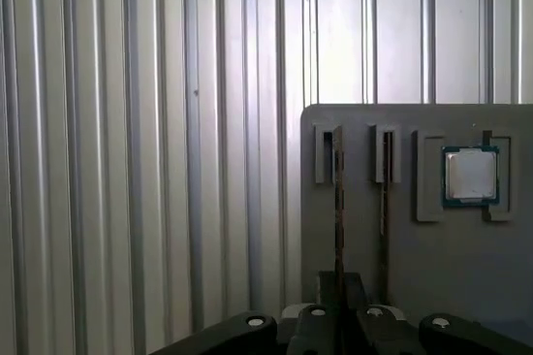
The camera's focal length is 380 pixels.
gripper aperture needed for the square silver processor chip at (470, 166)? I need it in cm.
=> 3.3cm
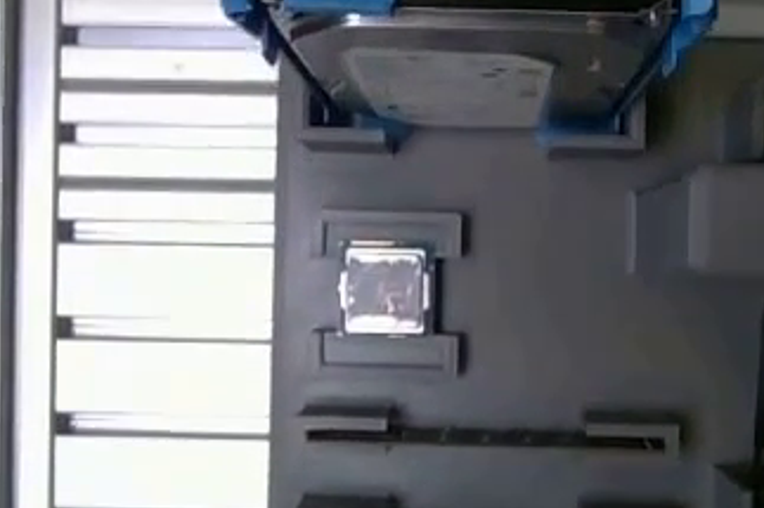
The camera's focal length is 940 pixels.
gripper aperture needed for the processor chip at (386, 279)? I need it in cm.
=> 3.4cm
